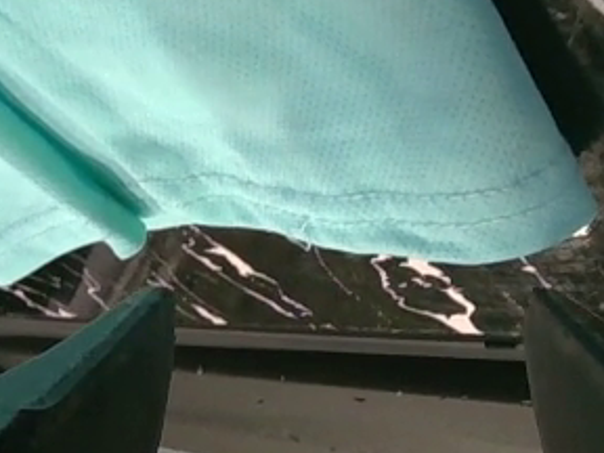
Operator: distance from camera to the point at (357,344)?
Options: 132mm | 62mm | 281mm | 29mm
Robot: 281mm
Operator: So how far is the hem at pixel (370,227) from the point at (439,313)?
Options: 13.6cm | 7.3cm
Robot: 7.3cm
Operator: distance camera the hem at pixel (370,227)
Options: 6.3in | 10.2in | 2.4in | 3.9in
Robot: 6.3in
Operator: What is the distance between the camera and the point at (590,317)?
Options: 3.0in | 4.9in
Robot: 4.9in
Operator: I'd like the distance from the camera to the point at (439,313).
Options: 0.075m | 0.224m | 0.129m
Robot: 0.224m
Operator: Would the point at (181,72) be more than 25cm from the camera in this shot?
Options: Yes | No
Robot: No
